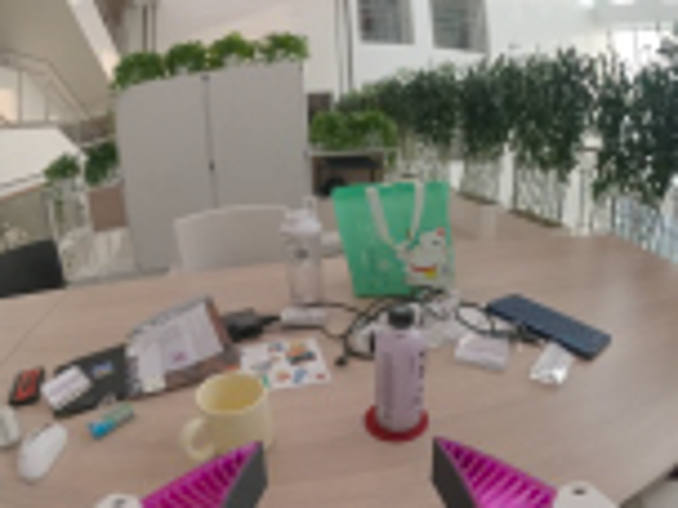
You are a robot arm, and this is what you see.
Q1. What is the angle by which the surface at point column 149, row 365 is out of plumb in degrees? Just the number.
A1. 85

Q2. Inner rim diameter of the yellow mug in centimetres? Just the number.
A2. 8.5

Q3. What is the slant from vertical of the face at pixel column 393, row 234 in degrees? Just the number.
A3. 0

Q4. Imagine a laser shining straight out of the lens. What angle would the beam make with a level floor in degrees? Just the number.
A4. 17

